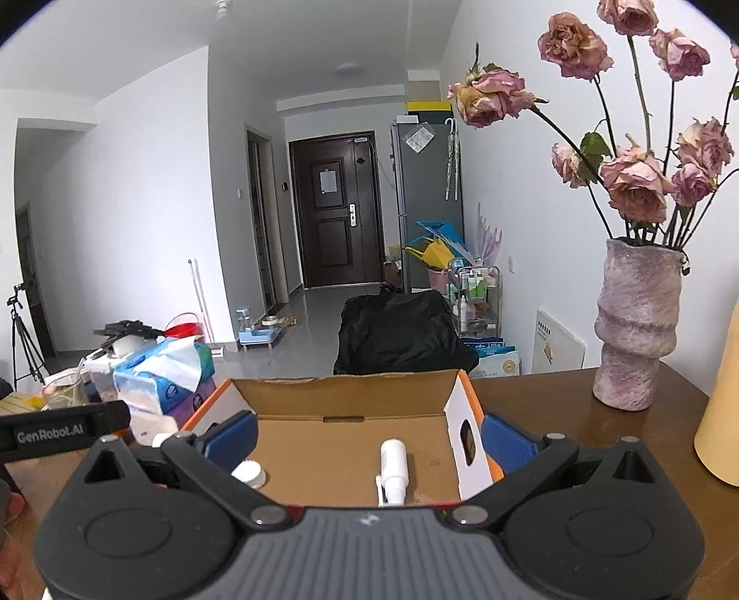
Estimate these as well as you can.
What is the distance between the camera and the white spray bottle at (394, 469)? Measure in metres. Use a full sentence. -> Seen from the camera, the white spray bottle at (394, 469) lies at a depth of 0.339 m.
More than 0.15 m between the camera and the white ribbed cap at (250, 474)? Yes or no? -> yes
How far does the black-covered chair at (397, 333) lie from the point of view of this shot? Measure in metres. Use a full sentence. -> From the viewpoint of this photo, the black-covered chair at (397, 333) is 1.520 m away.
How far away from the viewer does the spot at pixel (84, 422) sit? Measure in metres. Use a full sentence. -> The spot at pixel (84, 422) lies at roughly 0.126 m from the camera.
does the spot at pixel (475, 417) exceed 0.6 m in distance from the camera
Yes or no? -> no
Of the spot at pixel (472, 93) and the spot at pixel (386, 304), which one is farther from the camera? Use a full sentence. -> Of the spot at pixel (386, 304) and the spot at pixel (472, 93), the more remote from the camera is the spot at pixel (386, 304).
